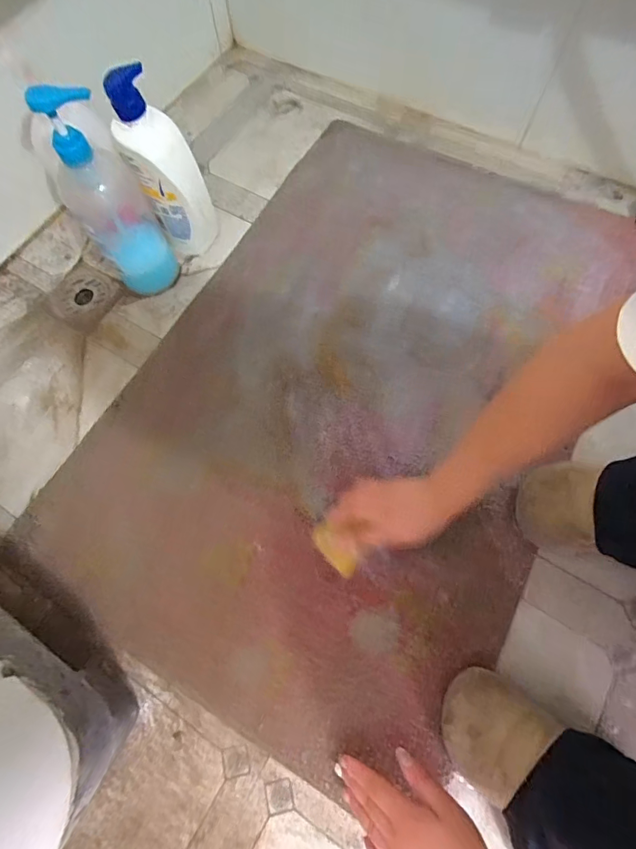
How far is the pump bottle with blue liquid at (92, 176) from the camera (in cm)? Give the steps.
Endpoints: (42, 84), (156, 294)
True size ≈ 30.8 cm
Size in pixels = sqrt((156 - 42)^2 + (294 - 84)^2) = 239 px
Focal length ≈ 400 px
Distance from the camera = focal length * true size / size in pixels = 400 * 30.8 / 239 = 51.5 cm
